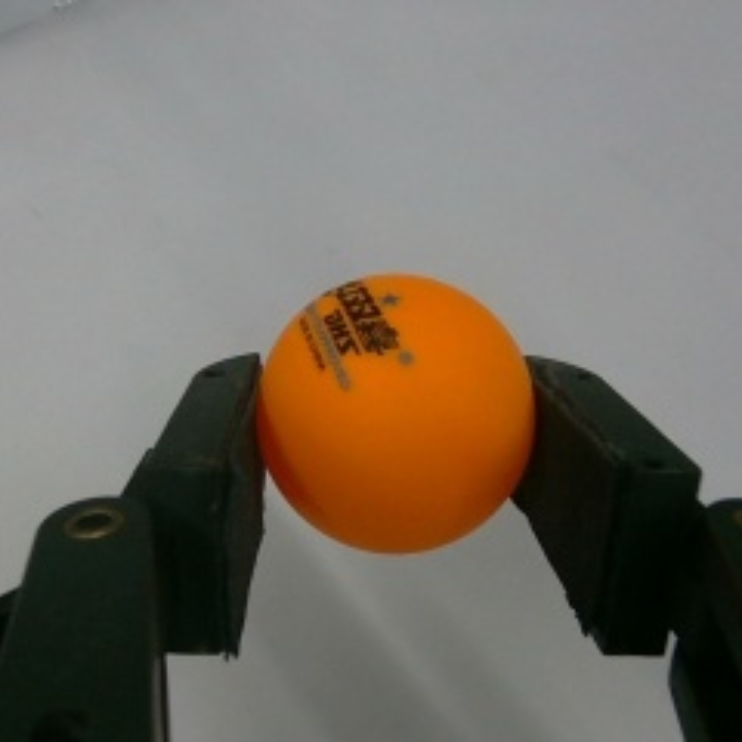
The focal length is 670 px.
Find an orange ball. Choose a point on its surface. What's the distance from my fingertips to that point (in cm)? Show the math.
Where the fingertips would meet: at (388, 408), depth ≈ 11.2 cm
Orange ball: at (394, 409), depth ≈ 7.0 cm
Ahead = object depth - fingertip depth = 7.0 - 11.2 = -4.2 cm
Right of the fingertips ≈ -0.3 cm
Down from the fingertips ≈ -0.2 cm
Total distance = √(ahead² + right² + down²) = √((-4.2)² + (-0.3)² + (-0.2)²) = 4.2 cm
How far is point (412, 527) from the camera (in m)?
0.076
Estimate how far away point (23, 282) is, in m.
0.196
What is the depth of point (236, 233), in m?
0.208
